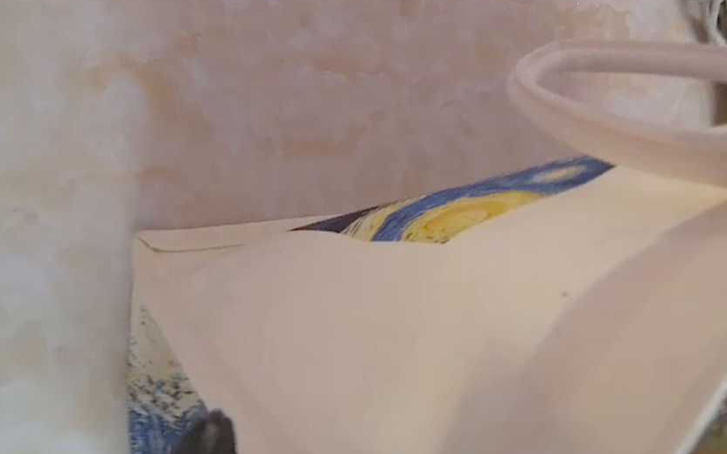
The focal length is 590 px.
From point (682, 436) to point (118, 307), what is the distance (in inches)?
11.78

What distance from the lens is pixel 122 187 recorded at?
1.050 feet

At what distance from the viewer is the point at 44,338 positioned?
0.31m

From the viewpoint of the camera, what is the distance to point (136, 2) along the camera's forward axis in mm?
317

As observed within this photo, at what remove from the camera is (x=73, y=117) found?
0.31 meters

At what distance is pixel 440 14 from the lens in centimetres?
39.9

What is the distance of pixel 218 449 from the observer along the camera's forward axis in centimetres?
8.9

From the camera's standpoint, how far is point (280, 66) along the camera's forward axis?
35.3 centimetres

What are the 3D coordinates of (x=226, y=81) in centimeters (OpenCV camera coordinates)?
(-8.1, -8.2, 34.0)

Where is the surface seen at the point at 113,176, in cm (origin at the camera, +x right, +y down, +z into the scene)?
(-13.5, -2.8, 31.8)

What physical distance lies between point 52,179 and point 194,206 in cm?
7.3

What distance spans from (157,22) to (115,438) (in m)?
0.21

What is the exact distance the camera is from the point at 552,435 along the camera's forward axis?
85 millimetres

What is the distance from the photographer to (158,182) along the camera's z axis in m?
0.33

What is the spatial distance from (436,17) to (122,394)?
290mm

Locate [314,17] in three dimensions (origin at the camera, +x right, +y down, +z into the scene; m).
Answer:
(-0.031, -0.127, 0.361)
